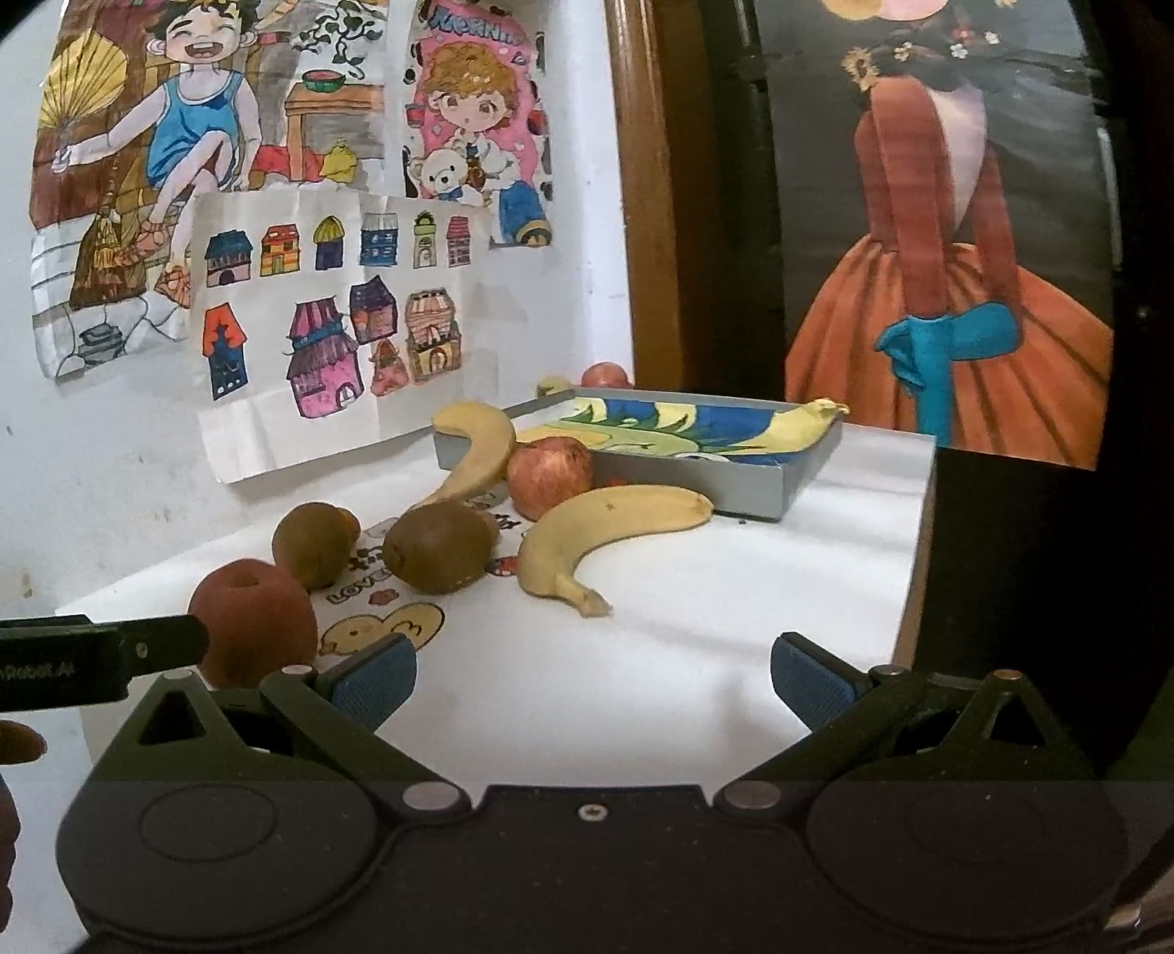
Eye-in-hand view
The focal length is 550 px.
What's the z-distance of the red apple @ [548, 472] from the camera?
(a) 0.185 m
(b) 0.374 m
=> b
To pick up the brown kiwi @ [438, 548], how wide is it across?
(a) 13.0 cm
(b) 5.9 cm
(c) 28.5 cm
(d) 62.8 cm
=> b
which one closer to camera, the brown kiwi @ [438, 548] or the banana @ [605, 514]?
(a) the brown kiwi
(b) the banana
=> a
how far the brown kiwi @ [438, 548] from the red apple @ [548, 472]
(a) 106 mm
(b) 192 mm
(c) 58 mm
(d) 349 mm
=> a
